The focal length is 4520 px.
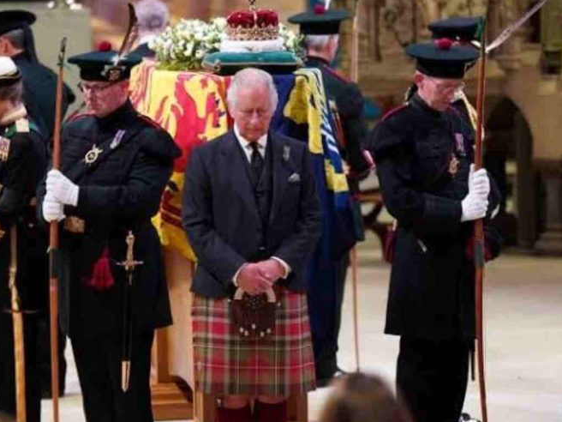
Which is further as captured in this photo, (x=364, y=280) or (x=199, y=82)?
(x=364, y=280)

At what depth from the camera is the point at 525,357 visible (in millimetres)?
24413

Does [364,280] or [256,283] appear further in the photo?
[364,280]

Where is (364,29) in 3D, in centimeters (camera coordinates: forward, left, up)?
(3179, -59, 127)

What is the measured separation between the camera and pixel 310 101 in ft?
63.8

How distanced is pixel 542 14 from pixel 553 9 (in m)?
0.58

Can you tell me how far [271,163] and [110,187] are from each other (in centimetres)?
65

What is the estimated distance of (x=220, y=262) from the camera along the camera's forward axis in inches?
663

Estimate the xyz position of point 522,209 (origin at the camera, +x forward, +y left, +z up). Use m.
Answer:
(32.48, -1.73, 0.01)

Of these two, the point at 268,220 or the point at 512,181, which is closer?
the point at 268,220

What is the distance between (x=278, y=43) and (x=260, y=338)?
6.98 feet

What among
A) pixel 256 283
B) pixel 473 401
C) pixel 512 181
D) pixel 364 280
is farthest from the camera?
pixel 512 181

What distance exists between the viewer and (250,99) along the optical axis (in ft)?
55.7

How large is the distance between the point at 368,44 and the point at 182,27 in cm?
1204

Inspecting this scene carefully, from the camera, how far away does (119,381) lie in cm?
1761

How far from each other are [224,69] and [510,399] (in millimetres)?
3866

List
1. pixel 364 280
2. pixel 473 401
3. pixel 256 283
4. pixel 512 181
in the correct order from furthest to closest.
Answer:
1. pixel 512 181
2. pixel 364 280
3. pixel 473 401
4. pixel 256 283

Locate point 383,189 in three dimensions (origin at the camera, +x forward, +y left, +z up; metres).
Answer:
(17.96, -0.41, 0.08)

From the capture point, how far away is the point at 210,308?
17170 mm

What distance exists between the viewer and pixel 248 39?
18.8 meters

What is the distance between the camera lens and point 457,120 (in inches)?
719

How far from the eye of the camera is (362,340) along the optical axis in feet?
84.1

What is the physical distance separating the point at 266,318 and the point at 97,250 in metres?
0.80
